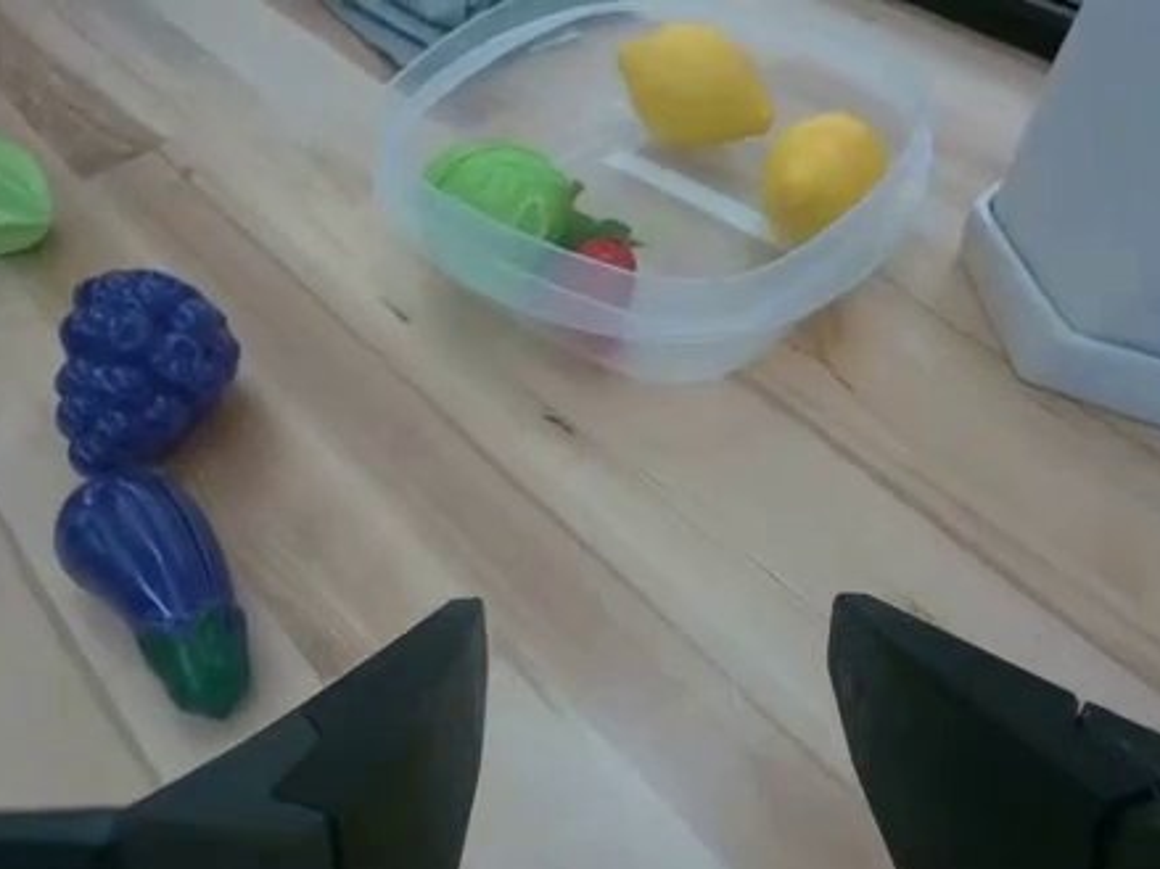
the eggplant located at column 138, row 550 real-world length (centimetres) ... 7.0
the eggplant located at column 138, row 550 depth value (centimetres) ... 21.6
